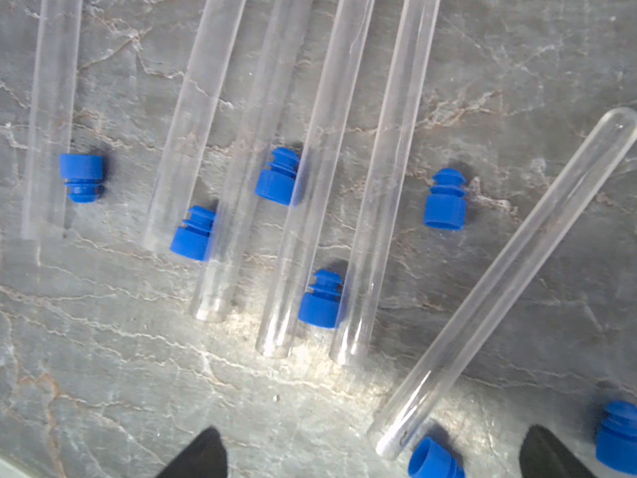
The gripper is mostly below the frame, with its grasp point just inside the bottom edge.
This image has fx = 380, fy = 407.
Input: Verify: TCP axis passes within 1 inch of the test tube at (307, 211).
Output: No
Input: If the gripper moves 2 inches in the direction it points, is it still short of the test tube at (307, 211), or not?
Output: Yes
